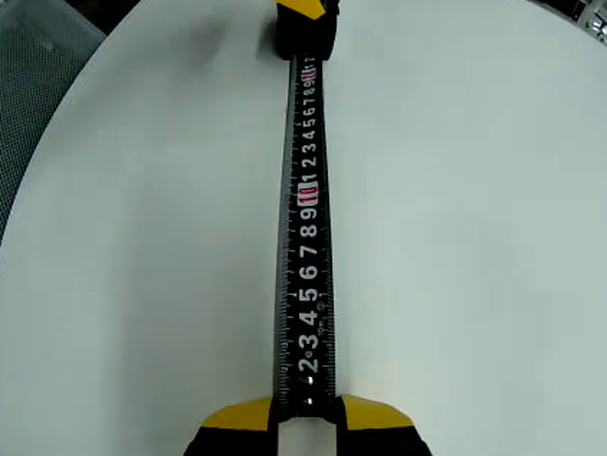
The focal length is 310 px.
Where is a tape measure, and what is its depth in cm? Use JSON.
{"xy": [307, 374], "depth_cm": 11.6}
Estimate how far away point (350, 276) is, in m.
0.147
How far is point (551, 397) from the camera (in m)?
0.123
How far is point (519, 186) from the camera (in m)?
0.167
